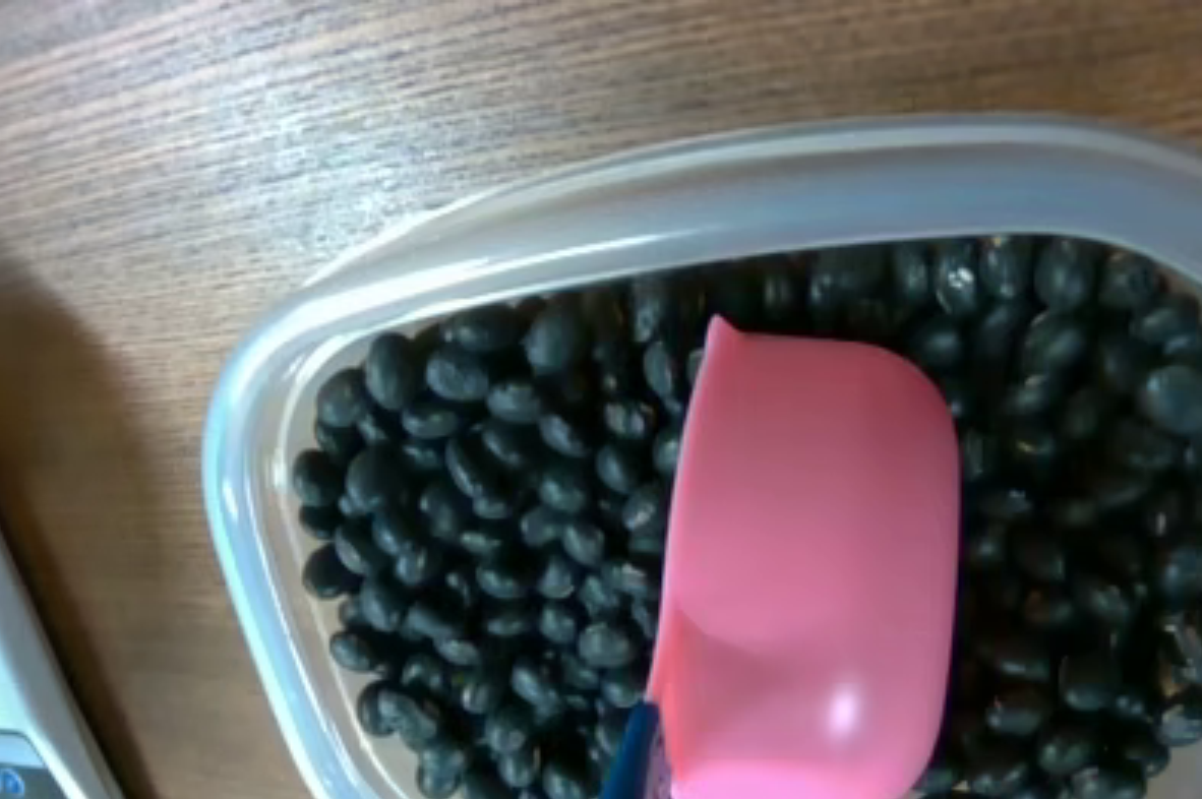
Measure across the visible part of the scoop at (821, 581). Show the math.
Actual size: about 3.9 cm
Edge pixels: (667, 563), (952, 598)
Apparent size = sqrt((952 - 667)^2 + (598 - 563)^2) = 287 px
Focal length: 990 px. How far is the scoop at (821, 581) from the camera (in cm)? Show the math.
Depth = focal length * actual size / apparent size = 990 * 3.9 / 287 = 13.5 cm
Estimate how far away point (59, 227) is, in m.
0.250
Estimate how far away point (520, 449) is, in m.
0.155
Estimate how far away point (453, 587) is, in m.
0.167
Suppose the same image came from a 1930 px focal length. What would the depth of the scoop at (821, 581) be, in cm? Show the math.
Depth = focal length * actual size / apparent size = 1930 * 3.9 / 287 = 26.2 cm
